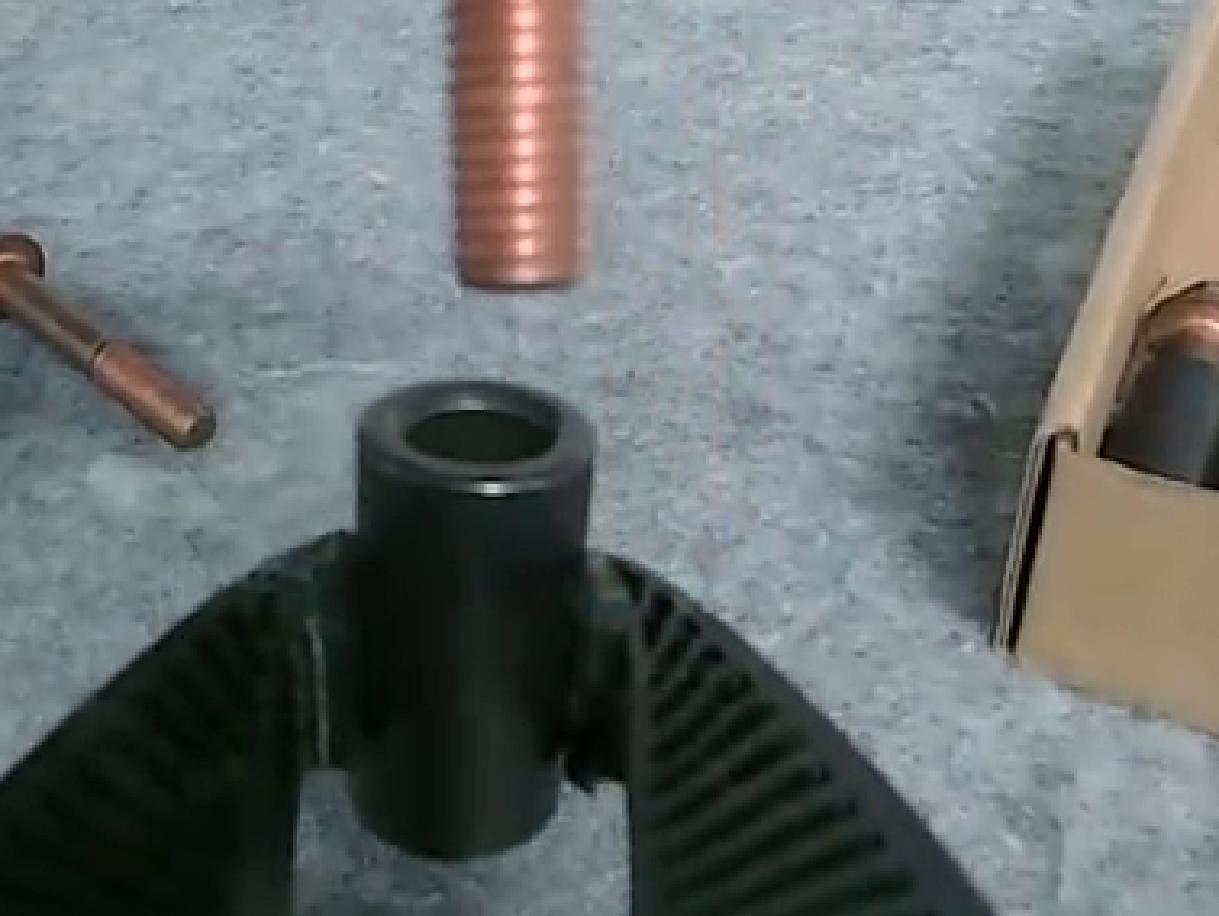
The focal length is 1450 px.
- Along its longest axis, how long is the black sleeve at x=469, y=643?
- 3.9 cm.
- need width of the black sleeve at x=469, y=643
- 1.9 cm.
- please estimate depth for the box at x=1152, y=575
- 19.3 cm.
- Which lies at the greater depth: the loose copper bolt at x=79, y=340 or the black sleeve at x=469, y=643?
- The loose copper bolt.
